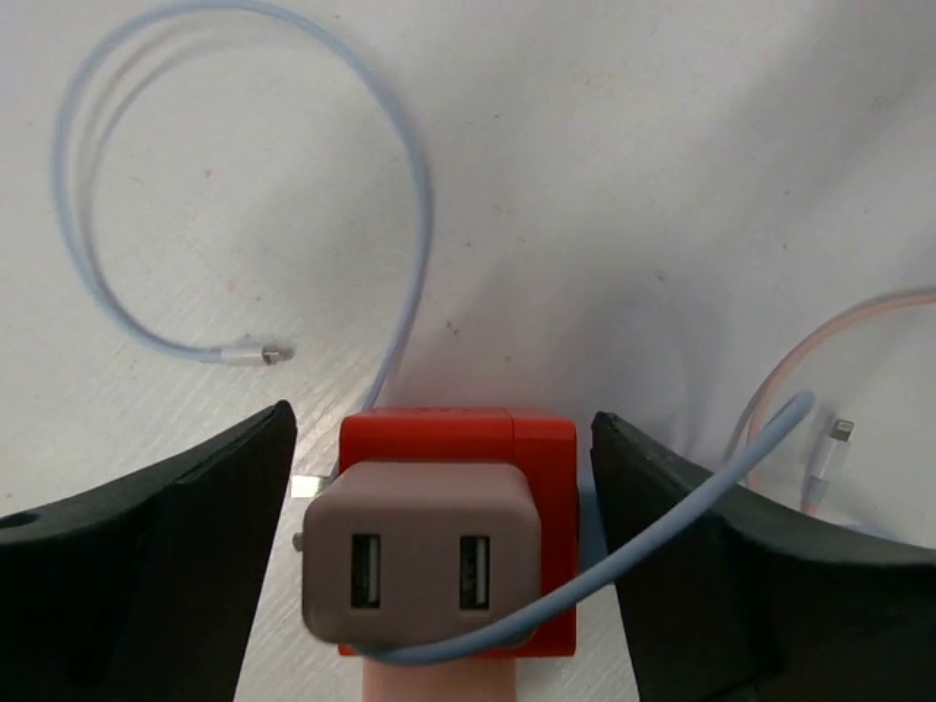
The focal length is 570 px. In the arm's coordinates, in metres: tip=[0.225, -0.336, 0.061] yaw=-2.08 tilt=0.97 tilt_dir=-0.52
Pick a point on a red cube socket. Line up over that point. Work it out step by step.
Red cube socket: pixel (531, 439)
Spot straight below the gripper: (443, 422)
Gap right in the image ~ 0.022 m
Gap up in the image ~ -0.004 m
Image right, in the arm's axes = (cos(yaw), sin(yaw)) = (cos(-2.08), sin(-2.08)) = (-0.487, -0.873)
Image up, in the arm's axes = (-sin(yaw), cos(yaw)) = (0.873, -0.487)
Move = gap right * image right + gap up * image up = 0.022 * (-0.487, -0.873) + (-0.004) * (0.873, -0.487) = (-0.014, -0.017) m
New position = tip + move = (0.225, -0.336) + (-0.014, -0.017) = (0.211, -0.353) m
Length of the move = sqrt((-0.014)**2 + (-0.017)**2) = 0.022 m
Lined up before the move (within 0.02 m)? 0.022 >= 0.02, so no
